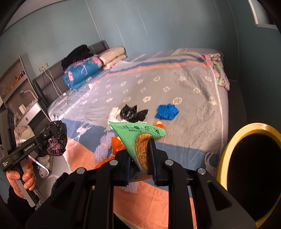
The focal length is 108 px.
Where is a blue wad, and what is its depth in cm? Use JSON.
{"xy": [166, 111], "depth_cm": 38.2}
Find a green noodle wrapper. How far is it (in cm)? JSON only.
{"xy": [139, 135], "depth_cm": 11.0}
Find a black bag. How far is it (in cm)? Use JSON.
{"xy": [131, 113], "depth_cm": 44.6}
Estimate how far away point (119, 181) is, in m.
0.065
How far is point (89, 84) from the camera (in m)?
1.048
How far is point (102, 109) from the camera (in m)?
0.629
